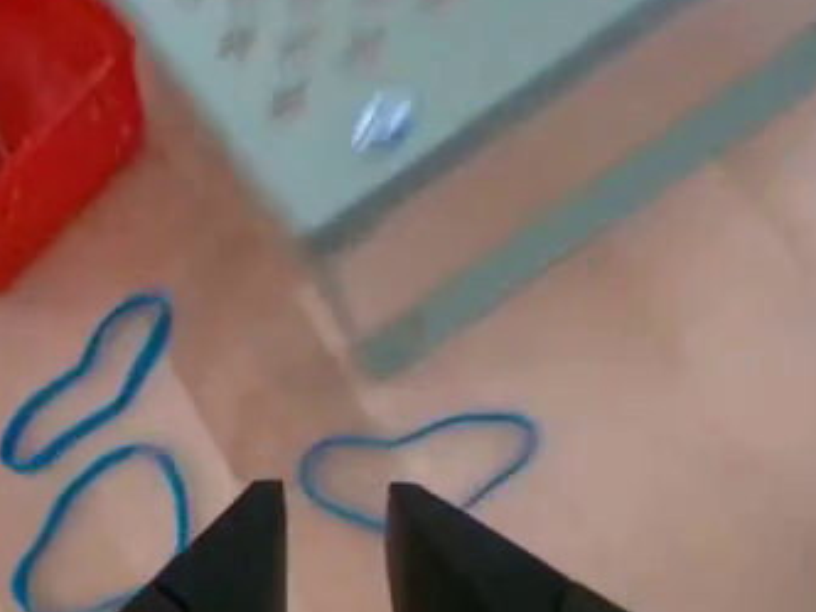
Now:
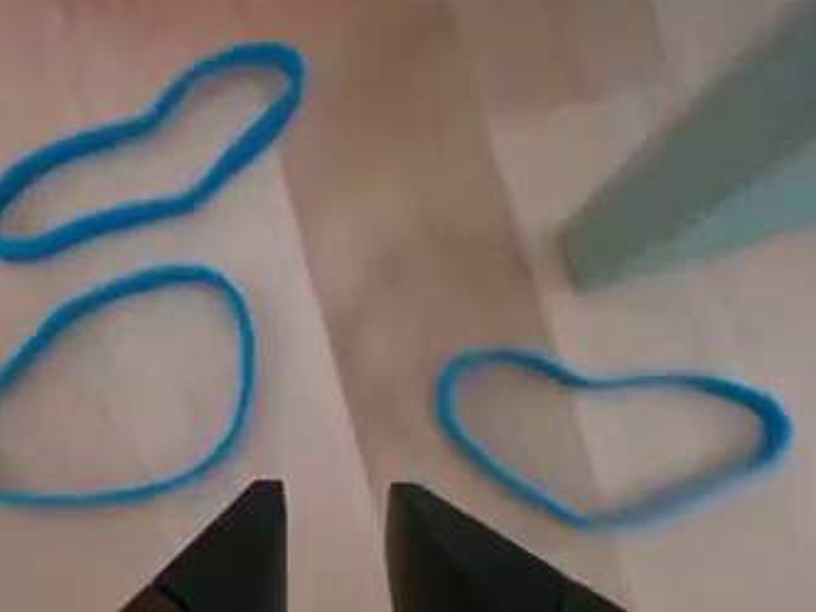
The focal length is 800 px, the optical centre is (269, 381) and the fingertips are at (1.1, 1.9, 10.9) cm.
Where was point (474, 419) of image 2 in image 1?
[329, 486]
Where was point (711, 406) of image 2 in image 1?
[486, 431]
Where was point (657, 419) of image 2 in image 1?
[452, 450]
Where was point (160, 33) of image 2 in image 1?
[78, 306]
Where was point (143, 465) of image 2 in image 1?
[136, 573]
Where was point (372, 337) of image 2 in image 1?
[253, 452]
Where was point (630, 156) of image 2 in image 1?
[389, 281]
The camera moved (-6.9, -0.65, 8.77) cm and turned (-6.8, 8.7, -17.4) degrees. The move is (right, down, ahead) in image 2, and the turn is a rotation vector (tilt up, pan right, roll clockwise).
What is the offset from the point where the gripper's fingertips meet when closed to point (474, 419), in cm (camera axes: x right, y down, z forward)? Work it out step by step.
Same point in image 1: (329, 486)
Lens distortion: small
Corrected for the turn = (329, 486) rotated by (6.8, -8.7, 17.4) degrees = (189, 387)
Parallax in x = 189 - 474 = -285 px
Pixels from centre = 189 - 269 = -80 px
Depth = (focal length * move right - pixels from centre * move ahead) / parallax = (800 * (-6.9) - (-80) * 8.77) / (-285) = (-5520 - (-701.6)) / (-285) = -4818.4 / (-285) = 16.9 cm
Right of the camera = (x - centre x) * depth / focal length = (474 - 269) * 16.9 / 800 = 4.3 cm
Down from the camera = (y - centre y) * depth / focal length = (419 - 381) * 16.9 / 800 = 0.8 cm
From the fingertips = (right, down, depth) - fingertips = (4.3, 0.8, 16.9) - (1.1, 1.9, 10.9) = (3.2, -1.1, 6.0) cm
Would closing now pinch that exact spot? no
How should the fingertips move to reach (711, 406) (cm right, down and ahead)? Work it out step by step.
Same point in image 1: (486, 431)
Lens distortion: small
Corrected for the turn = (486, 431) rotated by (6.8, -8.7, 17.4) degrees = (351, 380)
Parallax in x = 351 - 711 = -360 px
Pixels from centre = 351 - 269 = 82 px
Depth = (focal length * move right - pixels from centre * move ahead) / parallax = (800 * (-6.9) - 82 * 8.77) / (-360) = (-5520 - 719.14) / (-360) = -6239.14 / (-360) = 17.3 cm
Right of the camera = (x - centre x) * depth / focal length = (711 - 269) * 17.3 / 800 = 9.6 cm
Down from the camera = (y - centre y) * depth / focal length = (406 - 381) * 17.3 / 800 = 0.5 cm
From the fingertips = (right, down, depth) - fingertips = (9.6, 0.5, 17.3) - (1.1, 1.9, 10.9) = (8.5, -1.4, 6.4) cm
Would closing now pinch that exact spot? no
